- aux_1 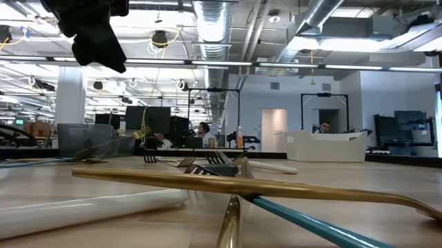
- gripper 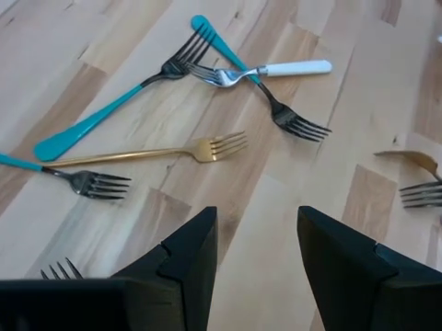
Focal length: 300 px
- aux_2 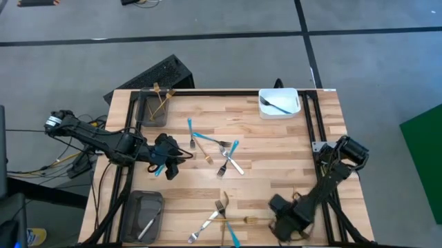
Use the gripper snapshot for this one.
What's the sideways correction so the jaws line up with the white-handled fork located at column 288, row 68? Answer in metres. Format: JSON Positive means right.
{"right_m": 0.052}
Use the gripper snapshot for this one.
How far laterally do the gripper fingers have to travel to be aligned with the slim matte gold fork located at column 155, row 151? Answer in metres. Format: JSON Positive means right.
{"right_m": -0.080}
